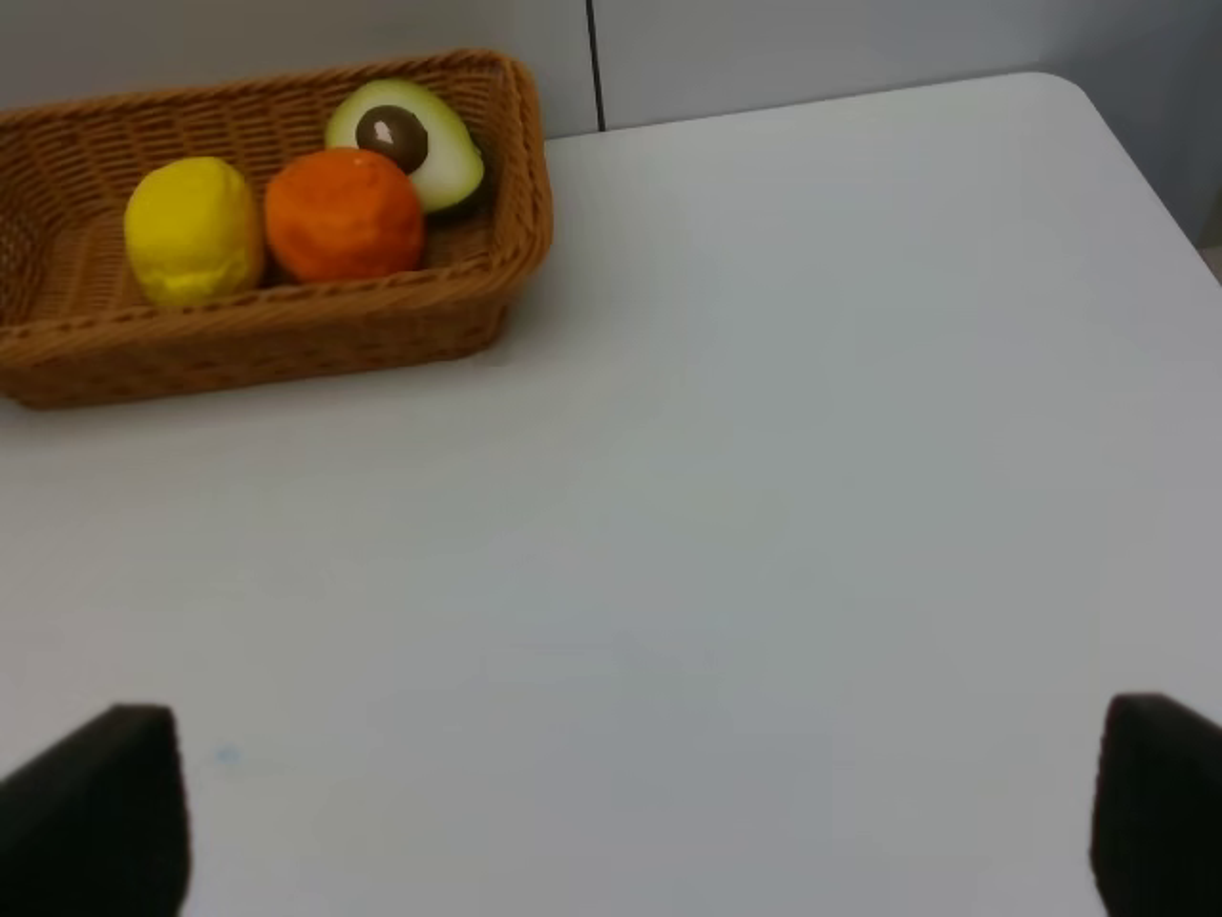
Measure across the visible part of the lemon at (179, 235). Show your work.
Real span ≈ 6.2 cm
Edges: (126, 254), (258, 209)
Span in pixels = sqrt((258 - 126)^2 + (254 - 209)^2) = 139 px
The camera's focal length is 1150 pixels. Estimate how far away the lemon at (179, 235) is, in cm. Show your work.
Depth = focal length * real span / span in pixels = 1150 * 6.2 / 139 = 51.3 cm
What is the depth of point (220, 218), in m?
0.527
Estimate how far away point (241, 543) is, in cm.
48.9
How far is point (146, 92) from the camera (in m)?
0.600
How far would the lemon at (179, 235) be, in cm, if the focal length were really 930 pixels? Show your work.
Depth = focal length * real span / span in pixels = 930 * 6.2 / 139 = 41.5 cm
